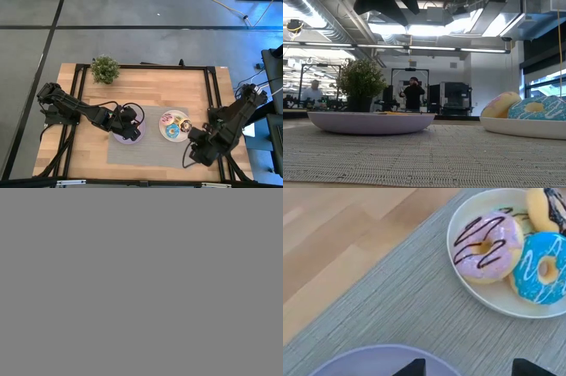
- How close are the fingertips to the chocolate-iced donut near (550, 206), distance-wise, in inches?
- 11.5 in
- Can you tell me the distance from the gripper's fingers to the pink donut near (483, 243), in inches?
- 9.7 in
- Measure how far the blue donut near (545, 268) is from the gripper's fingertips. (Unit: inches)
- 9.6 in
